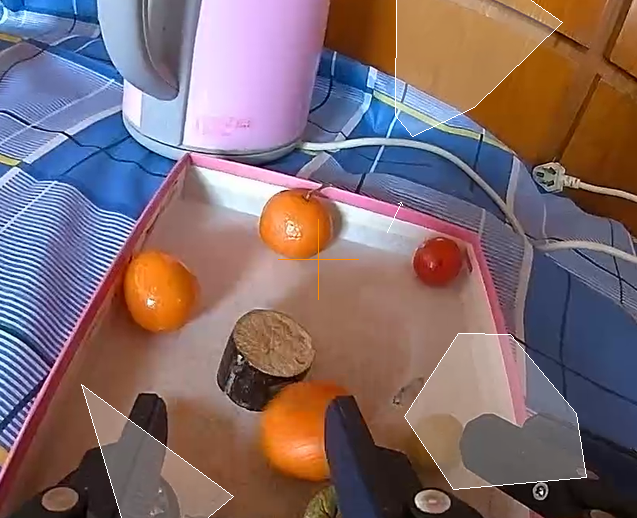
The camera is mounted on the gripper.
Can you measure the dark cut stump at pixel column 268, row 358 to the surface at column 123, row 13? Just about 7.2 in.
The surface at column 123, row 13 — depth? Roughly 8.2 in from the viewpoint.
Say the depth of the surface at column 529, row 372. The depth is 10.7 in.
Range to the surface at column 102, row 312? 7.2 in or so.
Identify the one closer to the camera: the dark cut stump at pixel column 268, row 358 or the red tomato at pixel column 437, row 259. It looks like the dark cut stump is nearer.
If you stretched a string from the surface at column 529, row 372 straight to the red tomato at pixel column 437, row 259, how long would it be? 3.6 in or so.
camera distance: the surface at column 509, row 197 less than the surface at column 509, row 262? no
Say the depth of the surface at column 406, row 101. 18.5 in, roughly.
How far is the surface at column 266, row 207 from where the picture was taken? Maybe 10.4 in.
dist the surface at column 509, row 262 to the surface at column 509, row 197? My estimate is 5.3 in.
